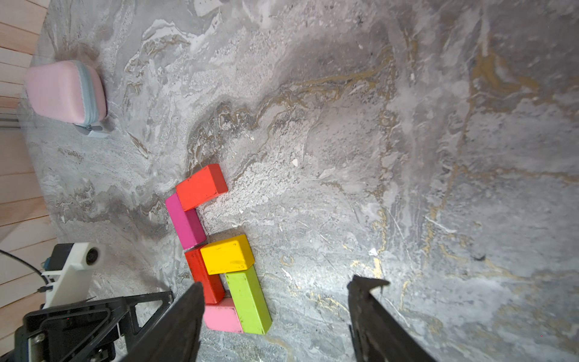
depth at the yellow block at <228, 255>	208 millimeters.
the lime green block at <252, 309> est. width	33 millimeters.
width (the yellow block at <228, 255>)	32 millimeters.
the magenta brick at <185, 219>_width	32 millimeters.
